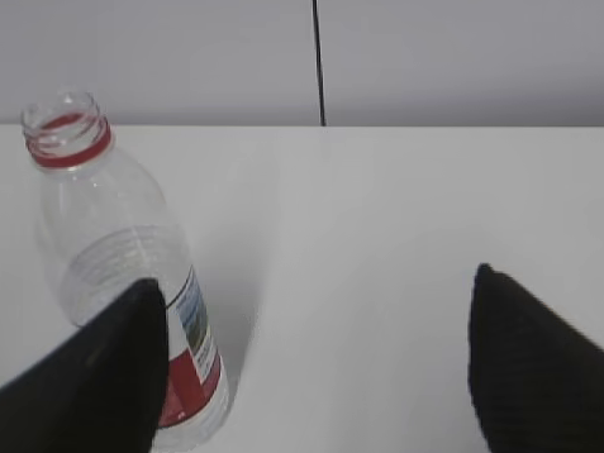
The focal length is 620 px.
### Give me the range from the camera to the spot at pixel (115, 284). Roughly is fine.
Approximately 0.28 meters.

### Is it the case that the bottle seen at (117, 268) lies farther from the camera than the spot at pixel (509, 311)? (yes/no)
yes

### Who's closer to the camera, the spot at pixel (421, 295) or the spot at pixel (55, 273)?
The spot at pixel (55, 273) is closest.

